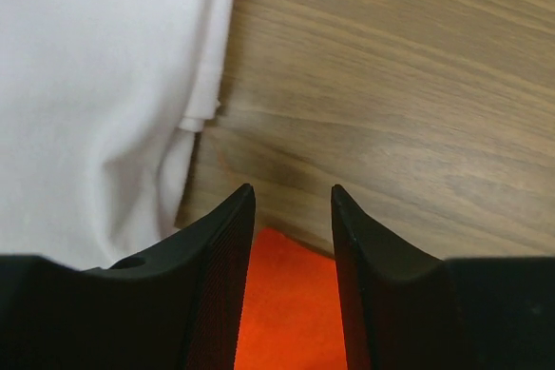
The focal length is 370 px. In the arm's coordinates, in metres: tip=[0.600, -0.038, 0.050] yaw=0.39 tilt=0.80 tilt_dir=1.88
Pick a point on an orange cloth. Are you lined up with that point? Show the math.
Orange cloth: pixel (290, 322)
Going straight down, the gripper lands at: (288, 182)
Gap right in the image ≈ 0.000 m
Gap up in the image ≈ -0.070 m
Image right, in the arm's axes = (cos(yaw), sin(yaw)) = (cos(0.39), sin(0.39)) = (0.925, 0.380)
Image up, in the arm's axes = (-sin(yaw), cos(yaw)) = (-0.380, 0.925)
Move = gap right × image right + gap up × image up = 0.000 × (0.925, 0.380) + (-0.070) × (-0.380, 0.925) = (0.027, -0.065) m
New position = tip + move = (0.600, -0.038) + (0.027, -0.065) = (0.627, -0.103) m
Length of the move = √(0.027² + (-0.065)²) = 0.070 m
Lined up (within 0.02 m)? 0.070 ≥ 0.02, so no
